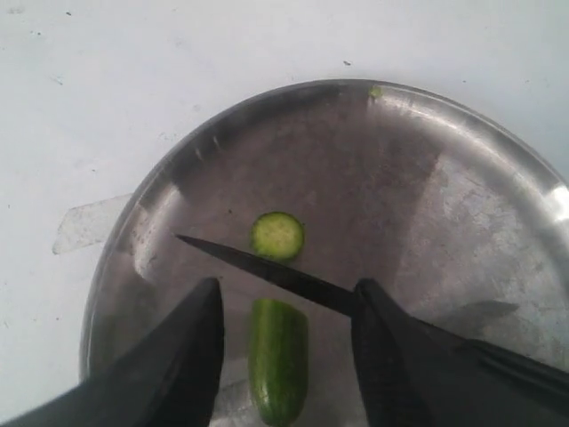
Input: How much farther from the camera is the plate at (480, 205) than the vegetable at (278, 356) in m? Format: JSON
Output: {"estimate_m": 0.069}
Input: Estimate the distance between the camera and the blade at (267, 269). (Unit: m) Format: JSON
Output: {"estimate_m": 0.206}
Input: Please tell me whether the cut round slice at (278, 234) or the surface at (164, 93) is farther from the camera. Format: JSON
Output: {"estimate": "surface at (164, 93)"}
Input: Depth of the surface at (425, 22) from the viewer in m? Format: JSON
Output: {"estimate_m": 0.289}
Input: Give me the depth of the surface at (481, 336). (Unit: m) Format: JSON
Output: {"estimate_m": 0.212}
